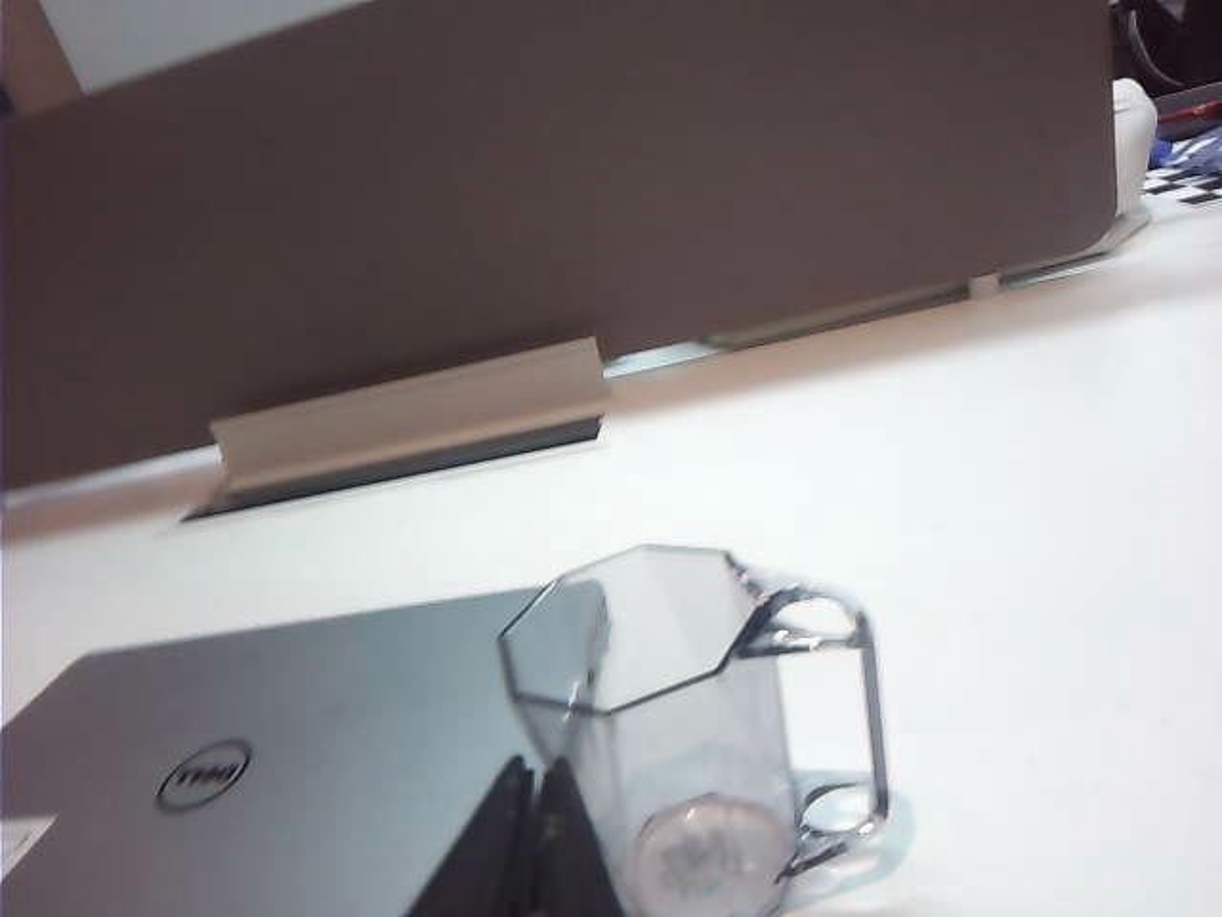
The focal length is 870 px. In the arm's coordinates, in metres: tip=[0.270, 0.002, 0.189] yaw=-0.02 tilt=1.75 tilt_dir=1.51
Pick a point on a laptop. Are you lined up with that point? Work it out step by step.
Laptop: at (298, 768)
Spot straight below the gripper: below the image
Offset right in the image: about -0.173 m
Offset up in the image: about 0.217 m
Image right, in the arm's axes = (cos(yaw), sin(yaw)) = (cos(-0.02), sin(-0.02)) = (1.000, -0.020)
Image up, in the arm's axes = (-sin(yaw), cos(yaw)) = (0.020, 1.000)
Move = offset right * image right + offset up * image up = -0.173 * (1.000, -0.020) + 0.217 * (0.020, 1.000) = (-0.169, 0.220) m
Target = tip + move = (0.270, 0.002) + (-0.169, 0.220) = (0.101, 0.222) m
Length of the move = sqrt((-0.169)^2 + 0.220^2) = 0.277 m
Lined up (within 0.02 m)? 0.277 >= 0.02, so no
